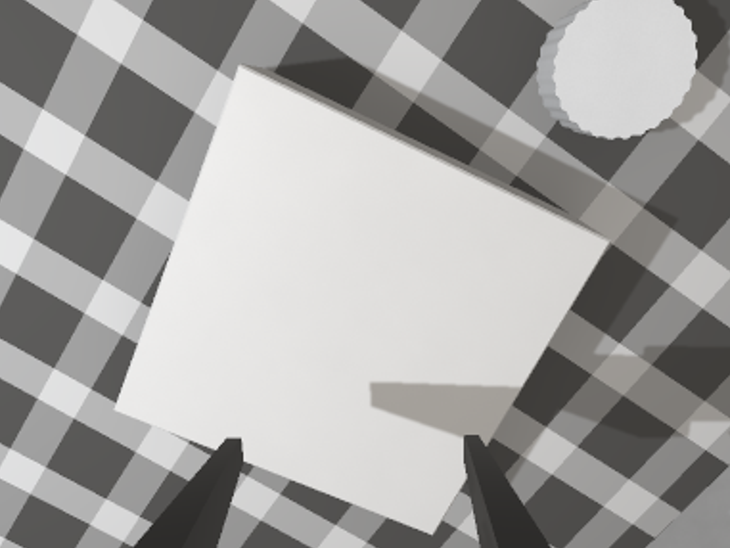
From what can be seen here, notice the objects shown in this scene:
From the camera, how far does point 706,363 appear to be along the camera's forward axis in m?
0.26

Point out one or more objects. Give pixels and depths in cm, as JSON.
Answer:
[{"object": "cap", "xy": [617, 64], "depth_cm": 20.2}, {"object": "box", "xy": [351, 301], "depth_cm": 20.4}]

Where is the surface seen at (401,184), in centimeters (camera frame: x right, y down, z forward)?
(1.1, -2.7, 19.3)

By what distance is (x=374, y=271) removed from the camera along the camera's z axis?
7.93 inches

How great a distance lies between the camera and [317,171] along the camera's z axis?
0.19 meters

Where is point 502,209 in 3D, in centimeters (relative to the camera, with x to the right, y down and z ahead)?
(4.3, -2.0, 19.5)

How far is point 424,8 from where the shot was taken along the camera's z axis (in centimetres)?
21.9

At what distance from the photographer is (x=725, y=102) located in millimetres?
226

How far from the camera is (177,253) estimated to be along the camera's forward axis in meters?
0.20

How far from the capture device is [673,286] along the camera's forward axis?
9.68 inches

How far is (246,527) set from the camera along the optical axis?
11.10 inches
